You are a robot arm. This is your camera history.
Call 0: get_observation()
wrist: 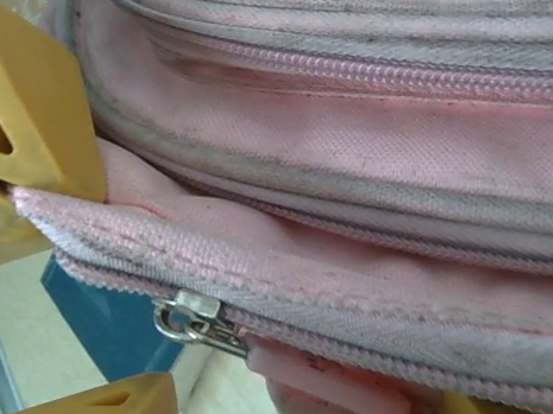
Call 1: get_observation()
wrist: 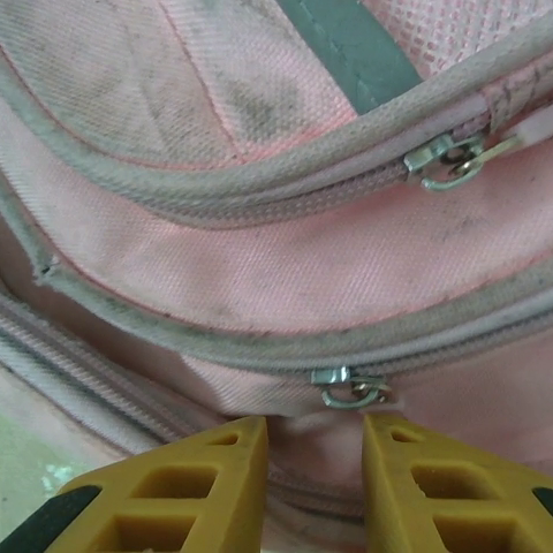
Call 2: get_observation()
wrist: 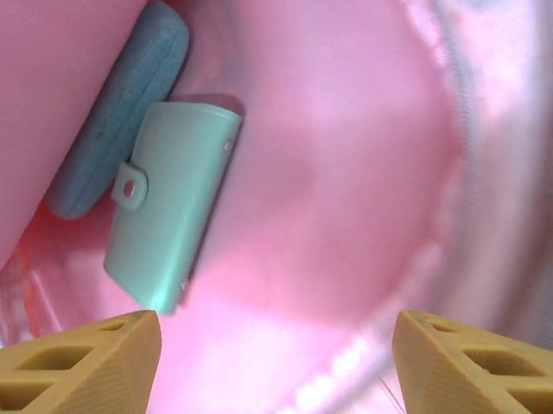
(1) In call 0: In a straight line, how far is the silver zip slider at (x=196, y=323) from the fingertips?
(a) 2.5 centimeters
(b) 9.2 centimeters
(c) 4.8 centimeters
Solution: (a) 2.5 centimeters
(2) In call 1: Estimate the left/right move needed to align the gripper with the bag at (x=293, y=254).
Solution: left 0.5 centimeters
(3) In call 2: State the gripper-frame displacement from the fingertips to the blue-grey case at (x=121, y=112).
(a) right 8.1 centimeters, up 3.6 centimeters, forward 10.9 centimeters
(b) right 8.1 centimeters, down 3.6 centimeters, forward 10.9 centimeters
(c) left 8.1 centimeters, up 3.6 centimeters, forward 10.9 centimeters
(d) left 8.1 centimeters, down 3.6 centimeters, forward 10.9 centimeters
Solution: (c) left 8.1 centimeters, up 3.6 centimeters, forward 10.9 centimeters
